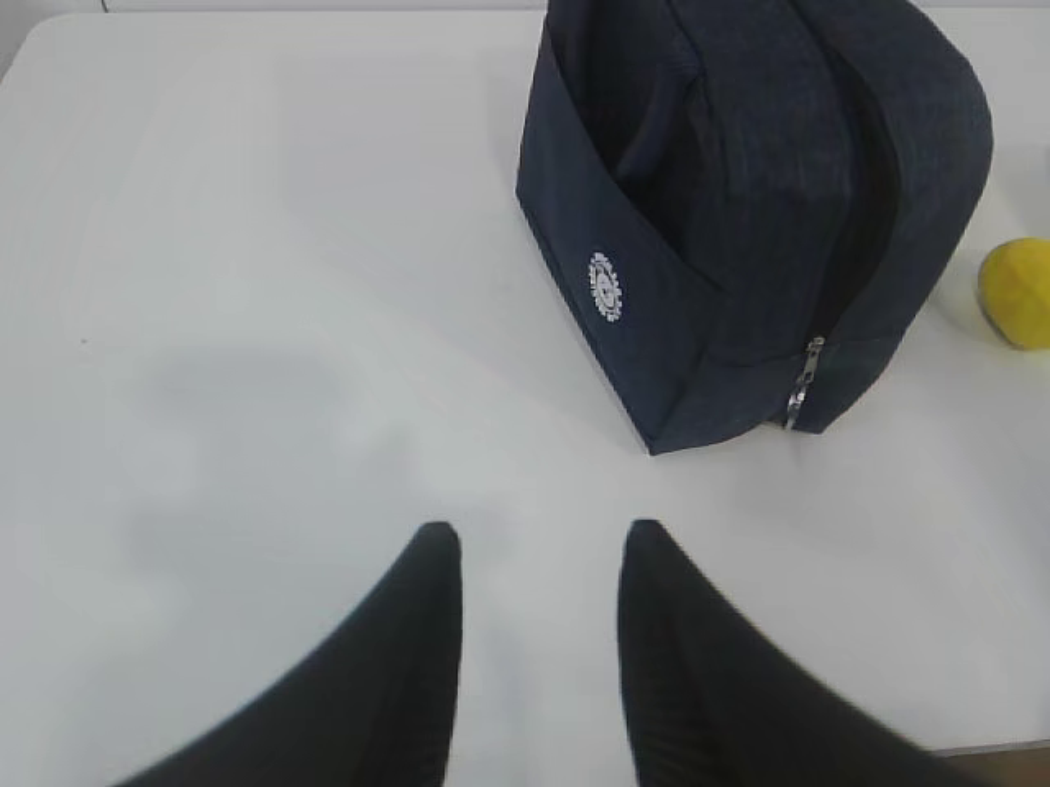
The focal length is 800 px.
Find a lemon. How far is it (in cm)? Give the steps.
Location: (1018, 294)
Edge pixels: (1012, 240), (1012, 346)
Span in the image = 346 - 240 = 106 px
Real span ~ 5.5 cm
Depth = focal length * real span / span in the image = 800 * 5.5 / 106 = 41.5 cm
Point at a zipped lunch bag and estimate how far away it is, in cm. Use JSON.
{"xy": [739, 197], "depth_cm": 25.9}
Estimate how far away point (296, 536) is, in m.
0.34
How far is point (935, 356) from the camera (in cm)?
42.8
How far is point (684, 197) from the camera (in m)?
0.29
